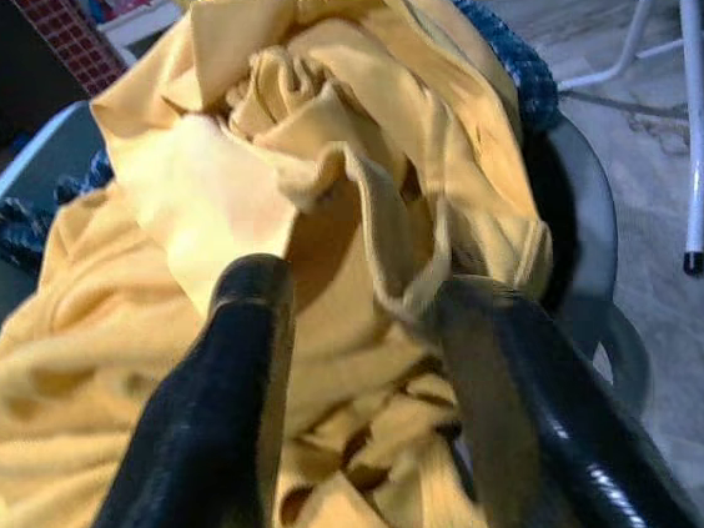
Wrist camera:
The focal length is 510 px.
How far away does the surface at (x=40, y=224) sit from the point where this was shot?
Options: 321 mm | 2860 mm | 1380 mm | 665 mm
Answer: 321 mm
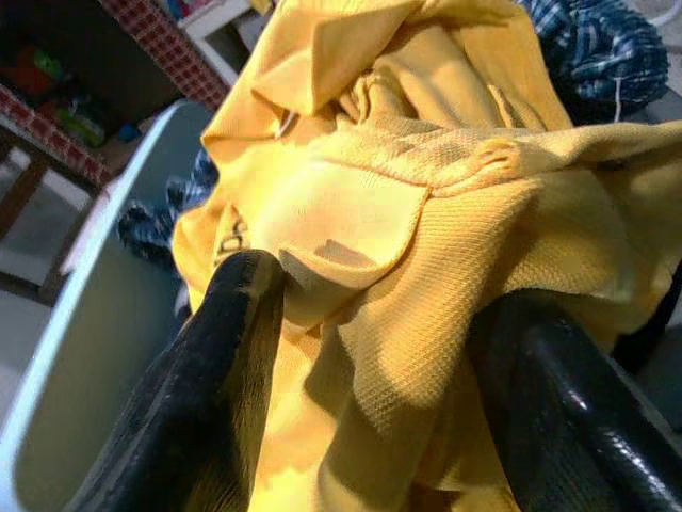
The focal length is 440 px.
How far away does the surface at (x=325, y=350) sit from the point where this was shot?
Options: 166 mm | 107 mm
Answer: 107 mm
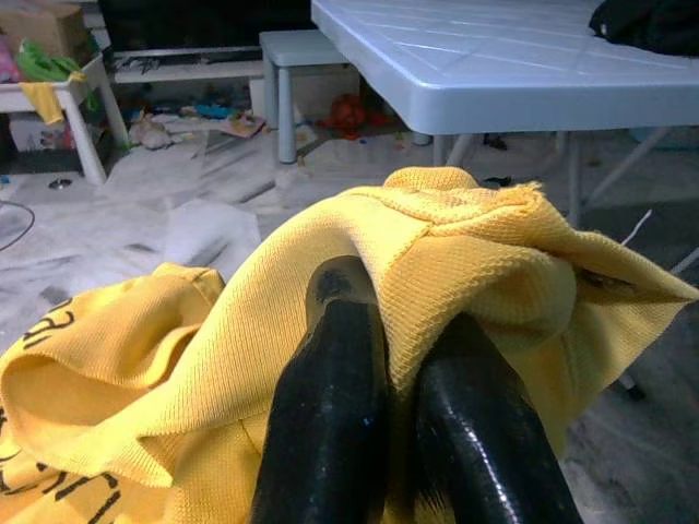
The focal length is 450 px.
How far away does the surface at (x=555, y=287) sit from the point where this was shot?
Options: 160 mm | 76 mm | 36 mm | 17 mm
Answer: 76 mm
